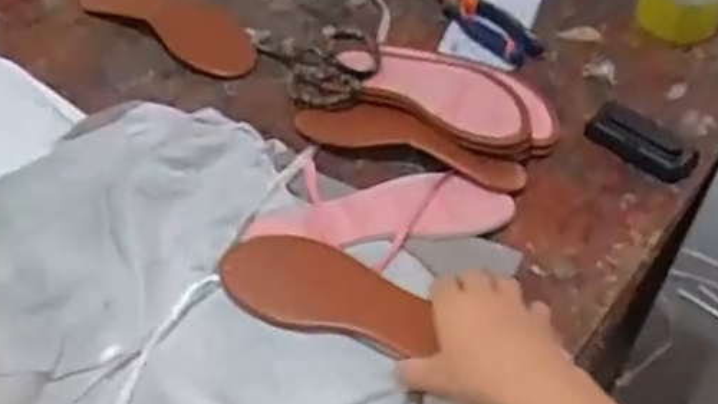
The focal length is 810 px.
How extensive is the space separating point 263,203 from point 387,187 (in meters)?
0.111

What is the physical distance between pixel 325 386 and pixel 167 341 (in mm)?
126

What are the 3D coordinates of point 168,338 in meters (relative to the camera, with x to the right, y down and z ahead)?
(-0.144, 0.104, 0.620)

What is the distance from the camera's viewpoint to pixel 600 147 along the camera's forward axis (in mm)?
800

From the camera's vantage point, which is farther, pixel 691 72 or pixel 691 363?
pixel 691 363

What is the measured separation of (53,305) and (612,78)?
0.620 meters

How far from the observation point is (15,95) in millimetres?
824

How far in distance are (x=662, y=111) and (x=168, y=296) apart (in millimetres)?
554

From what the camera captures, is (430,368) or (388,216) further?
(388,216)

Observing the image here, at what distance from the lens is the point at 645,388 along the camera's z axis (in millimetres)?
1543

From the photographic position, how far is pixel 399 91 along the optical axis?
31.90 inches

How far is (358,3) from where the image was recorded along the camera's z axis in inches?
37.89

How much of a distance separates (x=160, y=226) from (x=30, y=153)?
0.188 m

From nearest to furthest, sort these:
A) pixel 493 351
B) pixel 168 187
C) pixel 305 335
pixel 493 351 → pixel 305 335 → pixel 168 187

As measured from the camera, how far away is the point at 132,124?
78.0cm

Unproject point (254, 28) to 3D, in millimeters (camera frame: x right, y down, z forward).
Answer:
(-115, -193, 927)

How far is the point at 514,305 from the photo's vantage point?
56.8 cm

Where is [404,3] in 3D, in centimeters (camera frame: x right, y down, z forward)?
(5.5, -23.5, 97.9)

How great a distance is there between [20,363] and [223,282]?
0.157 metres

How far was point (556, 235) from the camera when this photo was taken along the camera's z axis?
718 mm

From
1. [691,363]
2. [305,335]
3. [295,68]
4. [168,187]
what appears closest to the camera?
[305,335]

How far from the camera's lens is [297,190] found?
74.1cm

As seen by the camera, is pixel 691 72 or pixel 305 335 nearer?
pixel 305 335
